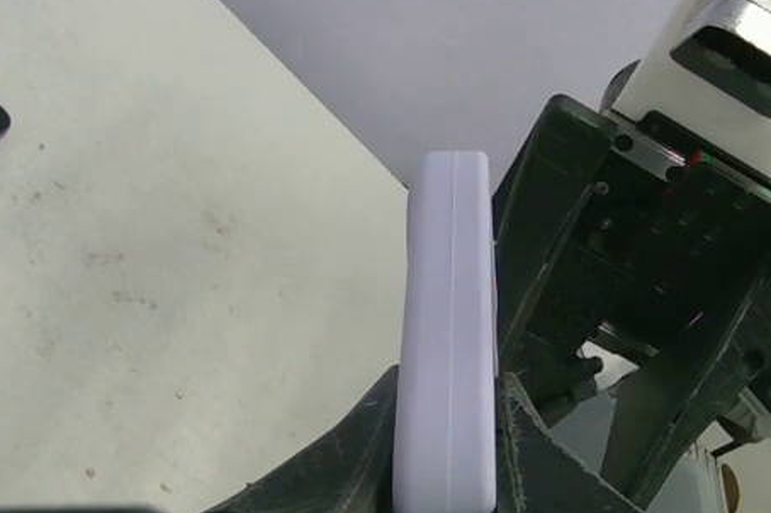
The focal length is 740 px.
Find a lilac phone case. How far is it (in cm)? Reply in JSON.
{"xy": [445, 274], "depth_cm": 10.5}
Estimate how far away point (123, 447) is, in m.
0.417
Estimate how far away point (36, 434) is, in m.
0.384
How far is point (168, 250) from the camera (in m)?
0.512
